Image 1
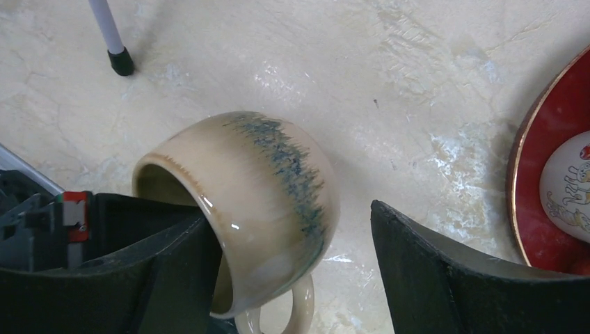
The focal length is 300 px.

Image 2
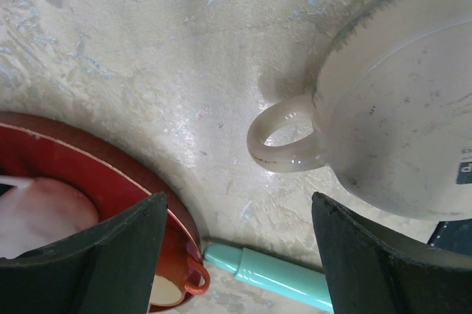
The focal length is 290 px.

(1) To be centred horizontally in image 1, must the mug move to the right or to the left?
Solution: left
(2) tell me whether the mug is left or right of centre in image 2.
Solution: left
